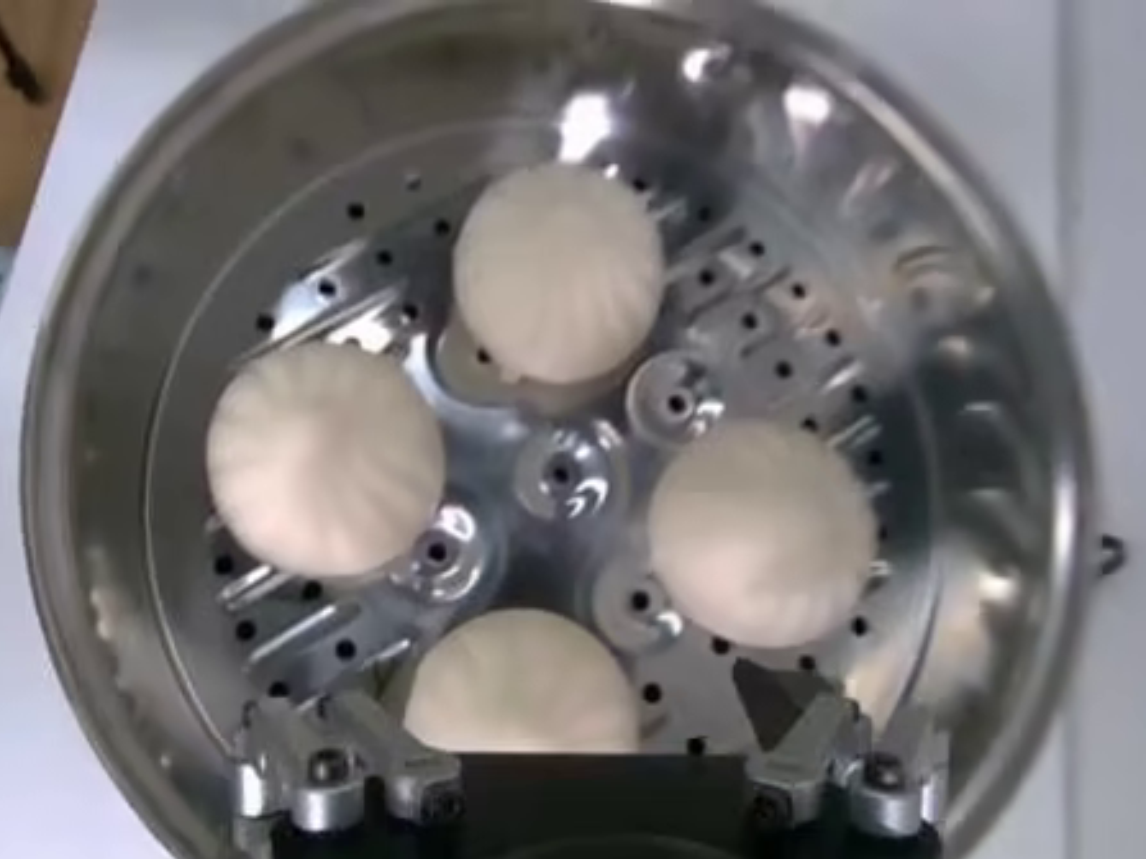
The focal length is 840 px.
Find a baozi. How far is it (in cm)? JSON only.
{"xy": [557, 270], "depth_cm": 28.1}
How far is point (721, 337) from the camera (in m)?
0.315
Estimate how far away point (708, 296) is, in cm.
31.8
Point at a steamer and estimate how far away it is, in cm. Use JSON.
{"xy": [91, 385], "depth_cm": 23.9}
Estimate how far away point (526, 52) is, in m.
0.294
